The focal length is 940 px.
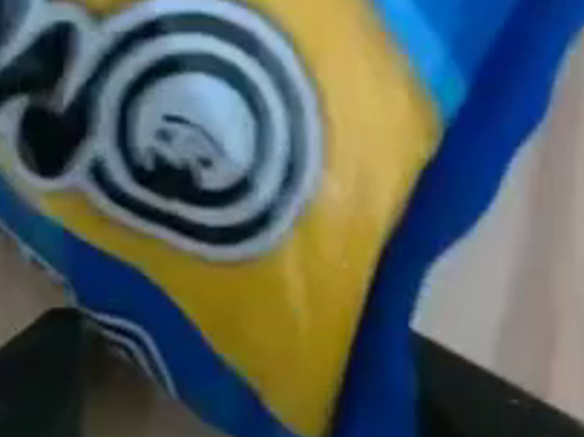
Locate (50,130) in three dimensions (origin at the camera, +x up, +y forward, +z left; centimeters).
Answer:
(0.7, 7.5, 2.0)

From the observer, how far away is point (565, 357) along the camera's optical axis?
11.9cm

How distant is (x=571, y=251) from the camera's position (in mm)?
122

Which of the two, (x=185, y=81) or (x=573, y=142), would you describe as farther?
(x=573, y=142)

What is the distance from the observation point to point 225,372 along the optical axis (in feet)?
0.275

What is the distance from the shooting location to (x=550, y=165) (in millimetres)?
124

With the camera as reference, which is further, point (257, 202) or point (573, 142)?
point (573, 142)

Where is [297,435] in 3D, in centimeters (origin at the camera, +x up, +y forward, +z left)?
(-1.9, 8.5, 0.0)

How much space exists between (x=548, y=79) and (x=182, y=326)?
43mm

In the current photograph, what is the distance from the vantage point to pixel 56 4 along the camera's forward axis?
72mm

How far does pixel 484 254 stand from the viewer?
11.9 centimetres

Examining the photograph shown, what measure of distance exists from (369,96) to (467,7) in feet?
0.046

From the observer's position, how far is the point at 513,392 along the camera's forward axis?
8.7 cm

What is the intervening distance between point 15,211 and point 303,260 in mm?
26

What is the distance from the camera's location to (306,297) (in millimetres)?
82

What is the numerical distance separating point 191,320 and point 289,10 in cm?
2.8

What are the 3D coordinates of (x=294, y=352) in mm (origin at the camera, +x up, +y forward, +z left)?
(-12, 82, 0)

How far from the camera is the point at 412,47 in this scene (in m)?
0.085

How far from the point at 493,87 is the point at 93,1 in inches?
1.57
